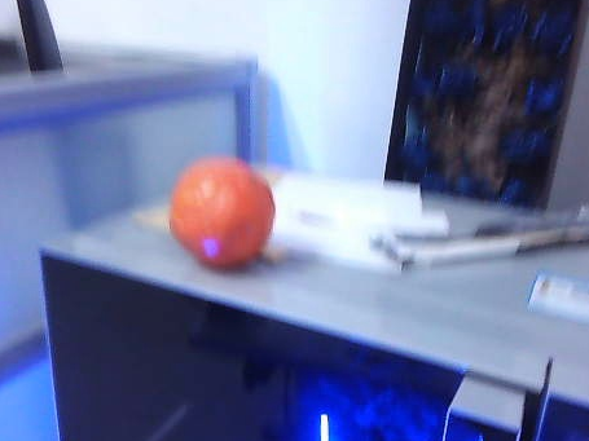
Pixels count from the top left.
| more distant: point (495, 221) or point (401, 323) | point (495, 221) |
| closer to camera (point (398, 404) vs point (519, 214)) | point (398, 404) |
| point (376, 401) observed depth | 355 mm |
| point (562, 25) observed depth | 714 mm |
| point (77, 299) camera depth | 455 mm |
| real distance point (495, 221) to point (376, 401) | 266 mm |
